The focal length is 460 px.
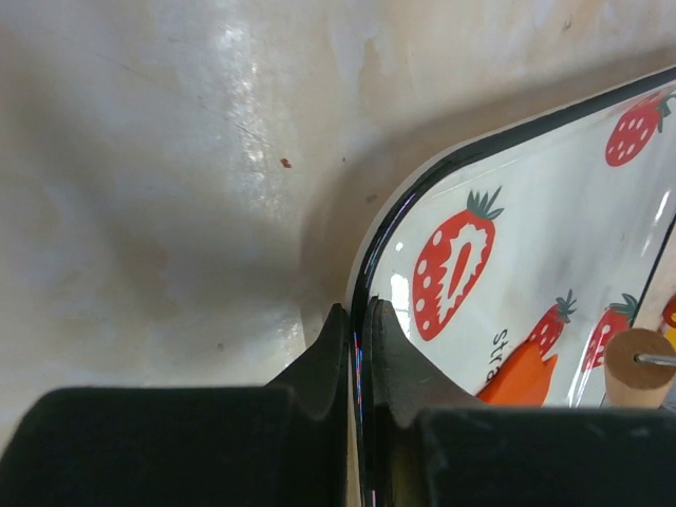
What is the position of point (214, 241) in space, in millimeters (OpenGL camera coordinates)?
(-31, 3, -119)

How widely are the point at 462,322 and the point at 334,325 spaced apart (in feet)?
0.339

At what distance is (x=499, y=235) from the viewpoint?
0.190 metres

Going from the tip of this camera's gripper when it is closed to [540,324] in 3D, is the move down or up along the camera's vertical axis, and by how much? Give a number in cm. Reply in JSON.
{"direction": "down", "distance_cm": 2.3}

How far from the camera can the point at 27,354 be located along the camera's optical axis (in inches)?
4.14

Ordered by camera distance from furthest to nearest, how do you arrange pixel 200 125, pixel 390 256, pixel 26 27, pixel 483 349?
pixel 483 349, pixel 390 256, pixel 200 125, pixel 26 27

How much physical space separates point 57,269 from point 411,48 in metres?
0.105

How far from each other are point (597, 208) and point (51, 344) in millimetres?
251

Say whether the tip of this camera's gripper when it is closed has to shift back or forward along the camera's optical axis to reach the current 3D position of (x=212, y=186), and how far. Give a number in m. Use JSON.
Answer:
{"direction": "back", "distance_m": 0.036}

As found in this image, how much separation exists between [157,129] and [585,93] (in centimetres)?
17.6

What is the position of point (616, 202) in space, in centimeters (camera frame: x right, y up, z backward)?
(16.1, 3.0, -25.3)

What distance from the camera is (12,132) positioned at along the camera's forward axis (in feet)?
0.281

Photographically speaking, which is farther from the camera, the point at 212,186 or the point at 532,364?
the point at 532,364

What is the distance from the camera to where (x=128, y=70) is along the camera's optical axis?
0.091 metres

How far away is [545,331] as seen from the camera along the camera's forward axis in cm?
27.6

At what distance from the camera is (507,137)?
0.164 m

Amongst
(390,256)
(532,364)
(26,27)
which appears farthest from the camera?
(532,364)

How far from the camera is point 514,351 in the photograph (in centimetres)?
26.1

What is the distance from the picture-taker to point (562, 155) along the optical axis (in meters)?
0.193

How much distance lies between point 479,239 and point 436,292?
0.091ft

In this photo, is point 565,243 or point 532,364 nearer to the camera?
point 565,243

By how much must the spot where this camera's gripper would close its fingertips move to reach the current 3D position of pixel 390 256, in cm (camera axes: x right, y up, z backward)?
(0.9, 1.8, -0.6)

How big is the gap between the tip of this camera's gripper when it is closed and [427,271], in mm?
37

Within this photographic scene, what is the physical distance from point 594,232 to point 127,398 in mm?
274

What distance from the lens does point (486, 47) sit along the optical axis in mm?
144

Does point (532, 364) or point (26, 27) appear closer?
point (26, 27)

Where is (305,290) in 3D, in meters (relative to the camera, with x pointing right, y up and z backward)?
(-0.010, -0.012, -0.146)
